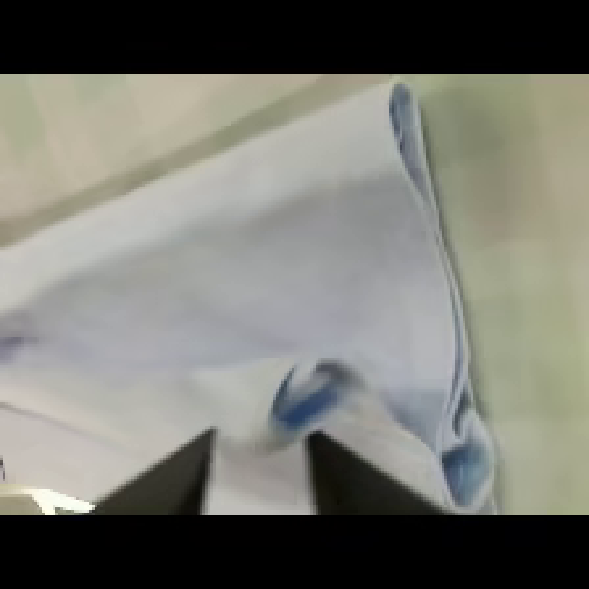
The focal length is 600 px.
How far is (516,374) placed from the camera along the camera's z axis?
199 mm

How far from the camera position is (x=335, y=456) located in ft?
0.549

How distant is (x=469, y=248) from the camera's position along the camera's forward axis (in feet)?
0.633

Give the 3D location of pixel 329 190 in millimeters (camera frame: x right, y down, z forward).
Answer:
(26, -47, 208)

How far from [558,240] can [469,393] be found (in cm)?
5.9

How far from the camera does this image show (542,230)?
0.586 ft

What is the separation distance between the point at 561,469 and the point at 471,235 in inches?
3.27

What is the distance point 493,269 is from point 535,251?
1.5 cm

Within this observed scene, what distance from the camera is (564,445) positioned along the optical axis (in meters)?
0.196

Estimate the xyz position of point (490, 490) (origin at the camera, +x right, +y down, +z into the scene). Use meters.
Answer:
(0.084, 0.058, 0.216)

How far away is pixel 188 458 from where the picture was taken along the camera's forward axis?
165 mm

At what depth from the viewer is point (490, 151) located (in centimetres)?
18.2

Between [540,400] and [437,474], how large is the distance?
0.152ft

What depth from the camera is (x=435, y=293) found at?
0.663 ft

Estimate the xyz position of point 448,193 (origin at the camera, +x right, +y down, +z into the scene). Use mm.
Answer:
(61, -43, 192)

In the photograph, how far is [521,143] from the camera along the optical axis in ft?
0.575

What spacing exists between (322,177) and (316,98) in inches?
1.06
